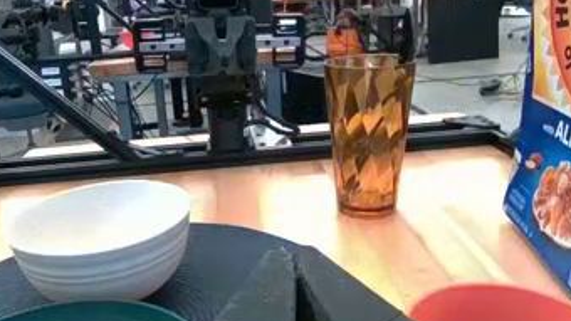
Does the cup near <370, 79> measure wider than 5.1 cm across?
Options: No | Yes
Yes

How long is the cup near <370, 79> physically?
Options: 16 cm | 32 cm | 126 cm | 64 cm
16 cm

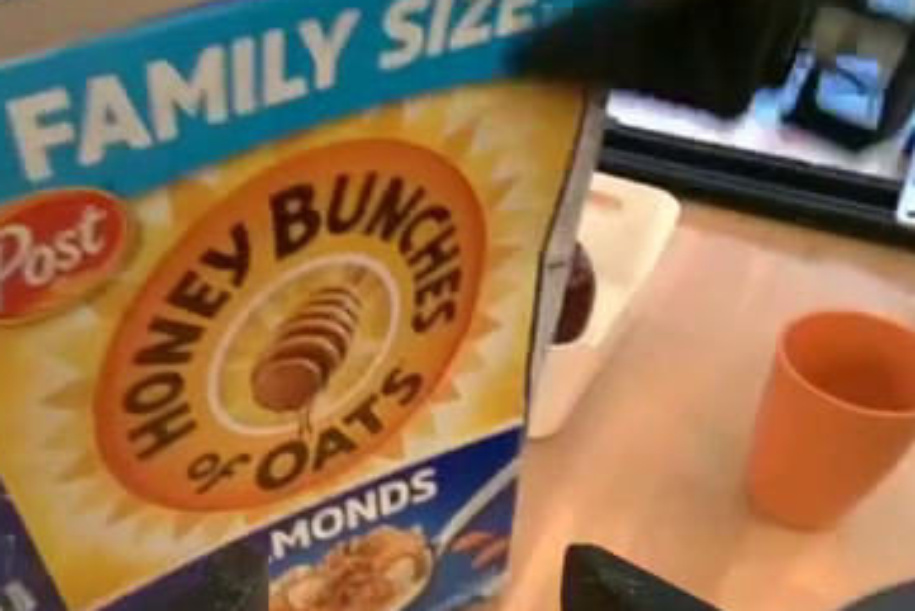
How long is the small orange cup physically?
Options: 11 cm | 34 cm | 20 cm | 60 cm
11 cm

